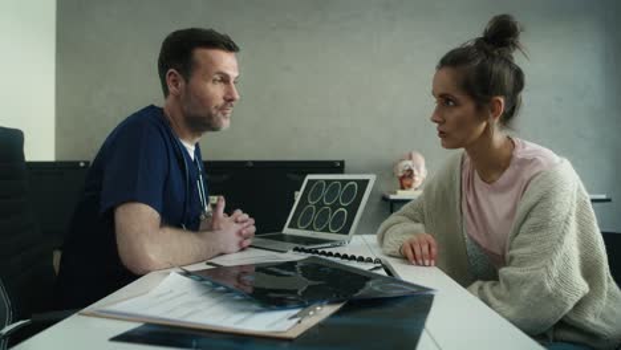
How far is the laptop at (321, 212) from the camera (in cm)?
128.5
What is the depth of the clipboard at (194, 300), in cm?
56.3
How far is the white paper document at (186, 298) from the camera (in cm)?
59.3
